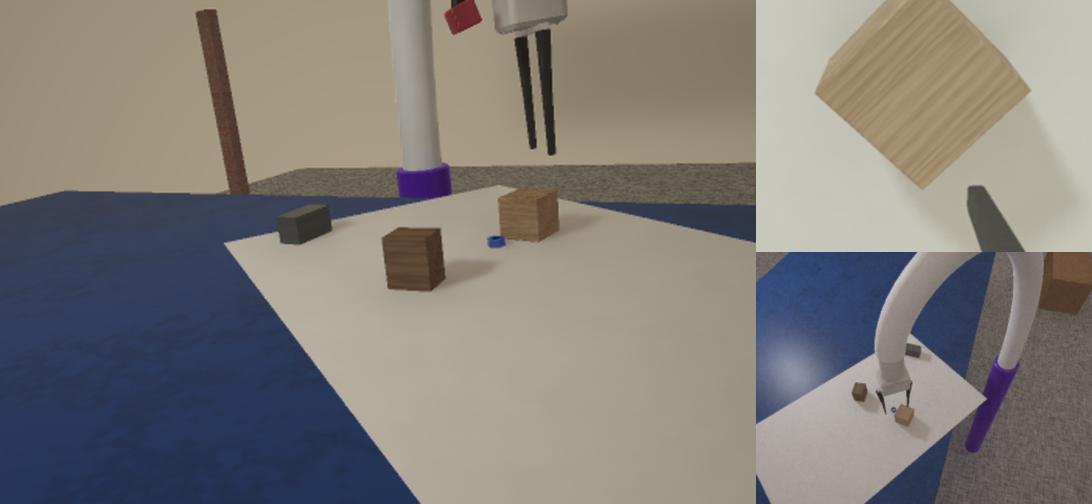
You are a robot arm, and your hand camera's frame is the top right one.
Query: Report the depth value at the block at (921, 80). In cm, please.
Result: I'd say 17.4 centimetres.
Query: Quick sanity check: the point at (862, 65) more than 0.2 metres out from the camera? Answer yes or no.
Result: no
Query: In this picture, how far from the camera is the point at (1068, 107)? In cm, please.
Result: Maybe 22.7 centimetres.
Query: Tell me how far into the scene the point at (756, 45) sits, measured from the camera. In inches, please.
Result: 8.4 inches, roughly.
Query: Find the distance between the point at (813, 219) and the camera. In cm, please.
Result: Looks like 23.8 centimetres.
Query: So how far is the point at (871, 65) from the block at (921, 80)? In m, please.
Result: About 0.015 metres.
